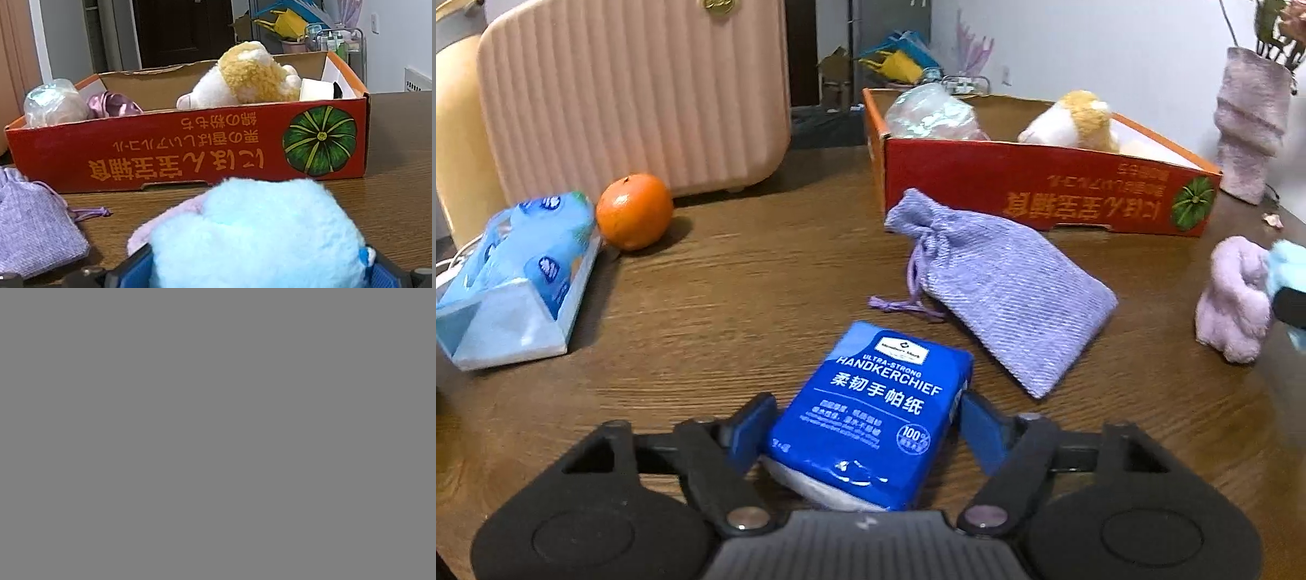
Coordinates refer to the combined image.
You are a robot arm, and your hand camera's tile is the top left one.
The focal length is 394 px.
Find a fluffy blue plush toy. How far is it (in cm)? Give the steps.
Position in the image: (258, 263)
Edge pixels: (153, 266), (365, 270)
Apparent span = sqrt((365 - 153)^2 + (270 - 266)^2) = 212 px
Actual span ≈ 6.6 cm
Depth = focal length * actual span / apparent span = 394 * 6.6 / 212 = 12.3 cm
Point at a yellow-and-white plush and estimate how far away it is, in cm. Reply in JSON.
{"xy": [247, 78], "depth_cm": 38.9}
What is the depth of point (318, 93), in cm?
37.3
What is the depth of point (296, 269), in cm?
11.2
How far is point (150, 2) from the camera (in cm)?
437.2
